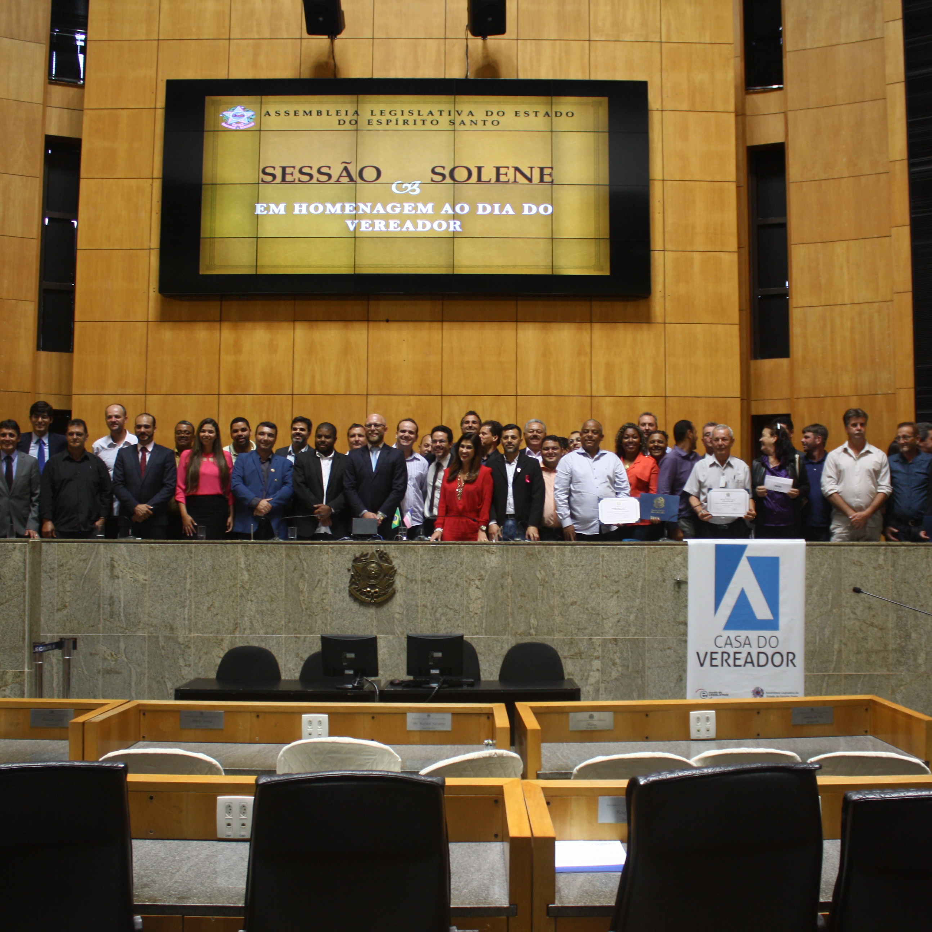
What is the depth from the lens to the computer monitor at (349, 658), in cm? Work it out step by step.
Opposite edges: (321, 654), (377, 654)
True span across the view ≈ 32.9 cm
Span in pixels = 377 - 321 = 56 px
Focal length ≈ 920 px
Distance = focal length * true span / span in pixels = 920 * 32.9 / 56 = 540.5 cm
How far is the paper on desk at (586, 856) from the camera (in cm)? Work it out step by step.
Opposite edges: (555, 856), (625, 856)
True span across the view ≈ 20.7 cm
Span in pixels = 625 - 555 = 70 px
Distance = focal length * true span / span in pixels = 920 * 20.7 / 70 = 272.1 cm
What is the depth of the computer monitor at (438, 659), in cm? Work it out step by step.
Opposite edges: (406, 656), (463, 656)
True span across the view ≈ 32.8 cm
Span in pixels = 463 - 406 = 57 px
Distance = focal length * true span / span in pixels = 920 * 32.8 / 57 = 529.4 cm
